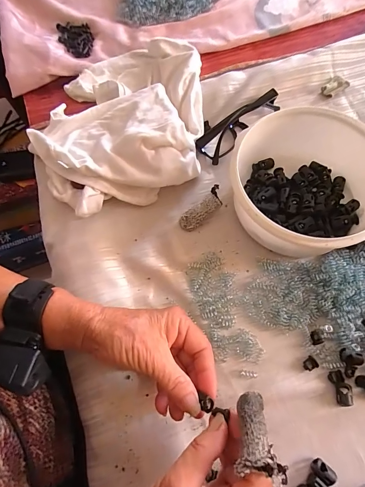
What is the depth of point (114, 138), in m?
0.375
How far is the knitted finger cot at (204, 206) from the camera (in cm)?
36.1
